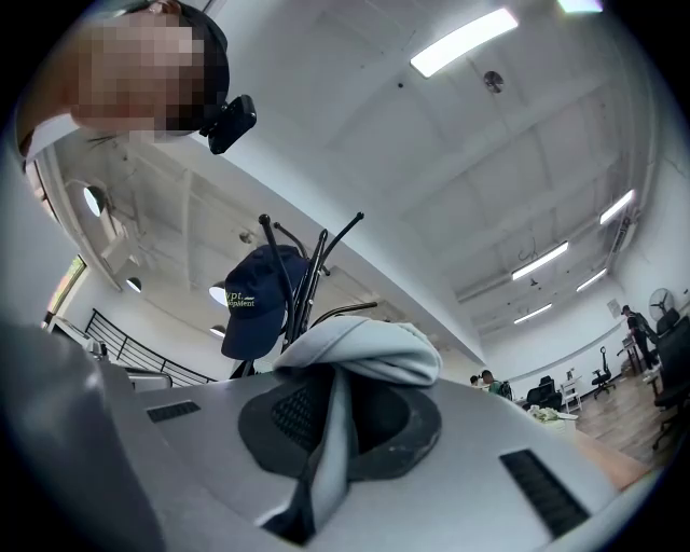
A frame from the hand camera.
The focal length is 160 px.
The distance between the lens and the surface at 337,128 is five feet.
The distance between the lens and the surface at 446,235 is eight feet.
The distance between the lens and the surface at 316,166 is five feet.
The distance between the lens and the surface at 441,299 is eight feet.
